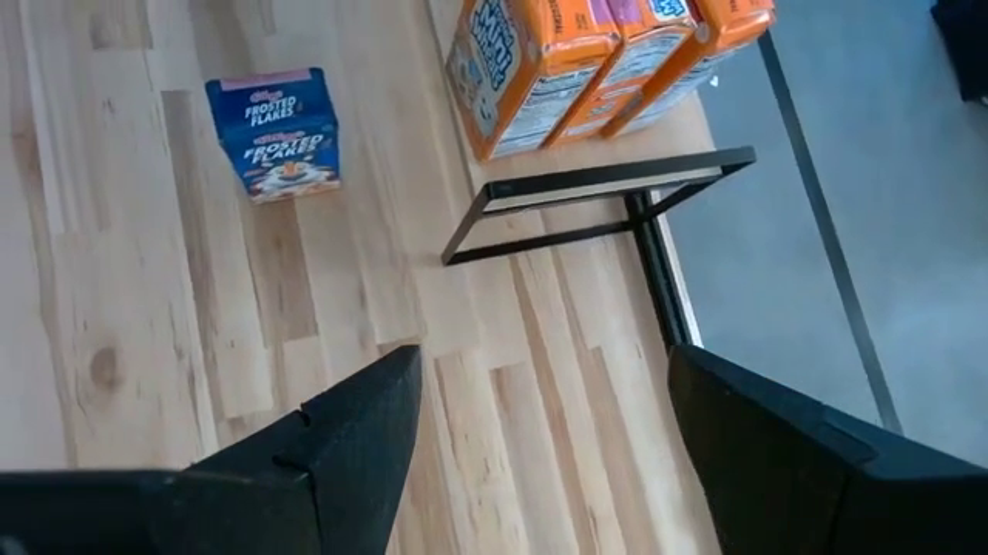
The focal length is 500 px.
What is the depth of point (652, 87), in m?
0.293
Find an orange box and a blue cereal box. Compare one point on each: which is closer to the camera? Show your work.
Orange box: at (533, 45), depth ≈ 22.4 cm
Blue cereal box: at (272, 108), depth ≈ 31.8 cm
Depths: 22.4 < 31.8
Closer: orange box
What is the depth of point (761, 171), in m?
1.717
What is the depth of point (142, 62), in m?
0.419
